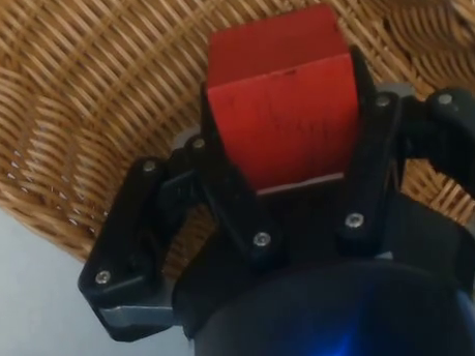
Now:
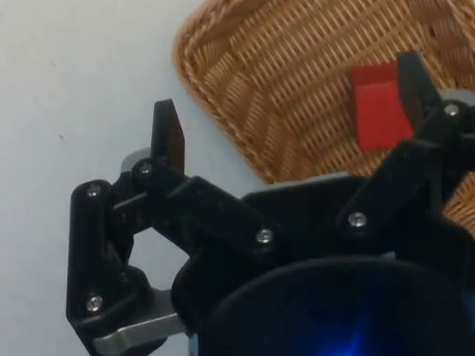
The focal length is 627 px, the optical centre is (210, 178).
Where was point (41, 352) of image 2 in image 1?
out of view
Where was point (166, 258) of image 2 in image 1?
out of view
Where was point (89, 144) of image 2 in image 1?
out of view
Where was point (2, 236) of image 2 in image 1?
out of view
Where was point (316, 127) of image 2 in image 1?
[165, 138]
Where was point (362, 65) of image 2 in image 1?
[222, 19]
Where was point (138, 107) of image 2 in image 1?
out of view
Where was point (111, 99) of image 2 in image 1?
out of view
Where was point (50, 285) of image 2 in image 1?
out of view
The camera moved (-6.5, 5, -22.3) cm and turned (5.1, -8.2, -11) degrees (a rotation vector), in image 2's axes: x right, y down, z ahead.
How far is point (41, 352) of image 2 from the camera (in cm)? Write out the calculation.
Same point in image 1: out of view, so can't triangulate
Depth by eye ≈ 70.4 cm
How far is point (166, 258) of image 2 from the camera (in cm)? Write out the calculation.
Same point in image 1: out of view, so can't triangulate
Depth by eye ≈ 62.1 cm
